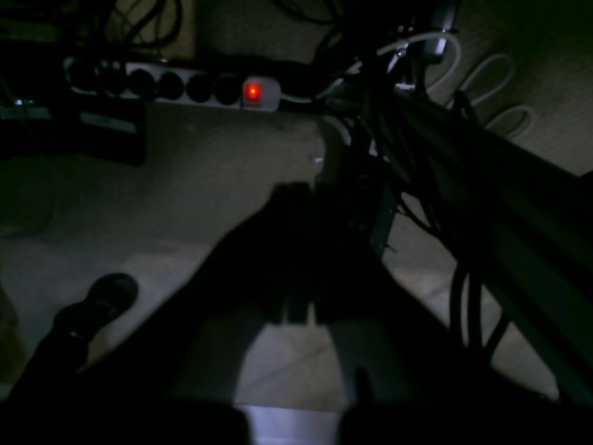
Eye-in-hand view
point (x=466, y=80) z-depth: 60.7 centimeters
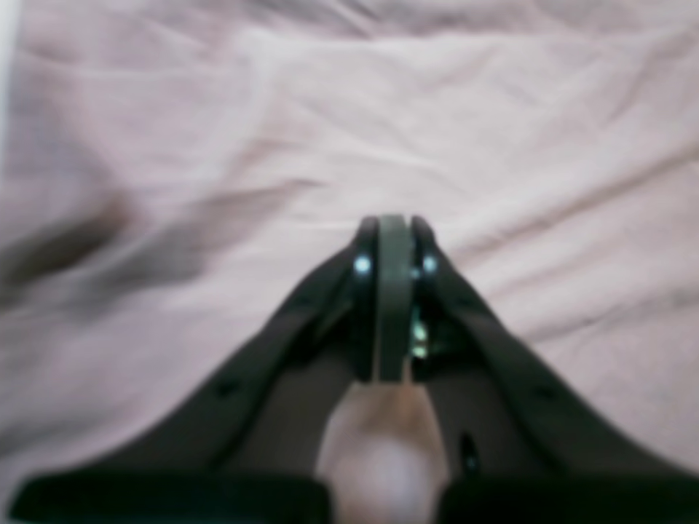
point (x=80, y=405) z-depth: 15.1 centimeters
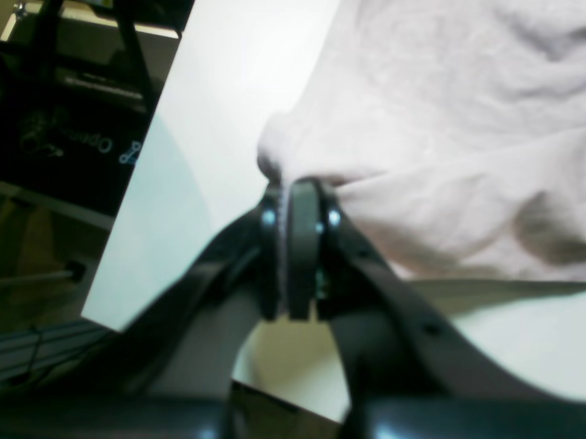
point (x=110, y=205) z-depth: 80.9 centimeters
